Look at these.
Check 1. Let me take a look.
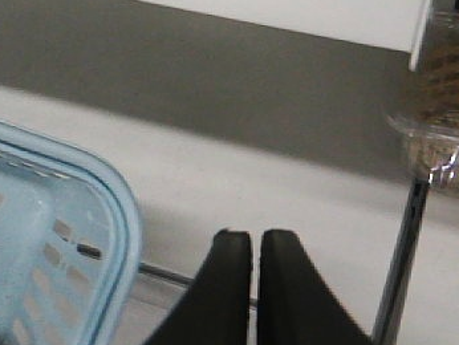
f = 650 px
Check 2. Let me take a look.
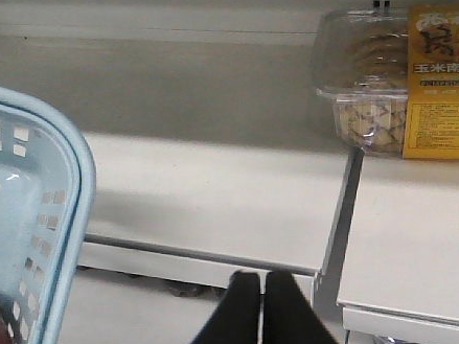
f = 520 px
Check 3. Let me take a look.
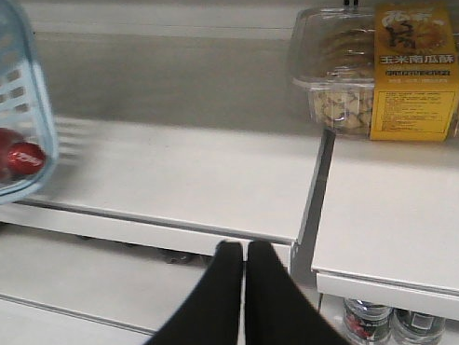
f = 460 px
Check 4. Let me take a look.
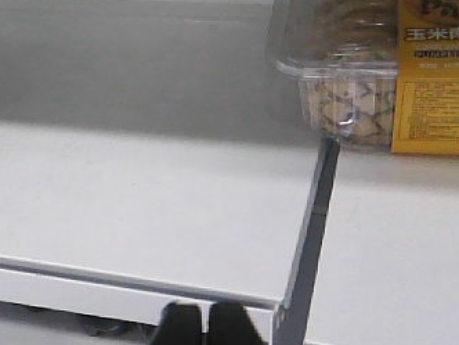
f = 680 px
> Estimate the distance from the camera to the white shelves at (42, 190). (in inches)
20.5
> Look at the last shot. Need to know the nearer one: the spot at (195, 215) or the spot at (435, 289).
spot at (435, 289)
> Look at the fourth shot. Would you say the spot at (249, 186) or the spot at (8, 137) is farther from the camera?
spot at (8, 137)
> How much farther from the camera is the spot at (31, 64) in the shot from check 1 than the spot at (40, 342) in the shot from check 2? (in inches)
15.8
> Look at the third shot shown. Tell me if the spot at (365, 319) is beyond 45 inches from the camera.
No.
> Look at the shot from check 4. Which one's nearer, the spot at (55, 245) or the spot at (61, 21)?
spot at (55, 245)
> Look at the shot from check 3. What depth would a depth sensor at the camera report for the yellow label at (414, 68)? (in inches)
16.5
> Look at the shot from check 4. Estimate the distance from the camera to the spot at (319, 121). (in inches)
19.8
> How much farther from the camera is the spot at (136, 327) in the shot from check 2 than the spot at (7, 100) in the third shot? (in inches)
11.0
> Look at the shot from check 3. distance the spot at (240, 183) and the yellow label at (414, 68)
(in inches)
8.0
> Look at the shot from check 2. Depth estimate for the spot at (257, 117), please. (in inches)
23.0
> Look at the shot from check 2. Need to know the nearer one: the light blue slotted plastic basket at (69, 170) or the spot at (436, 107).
light blue slotted plastic basket at (69, 170)
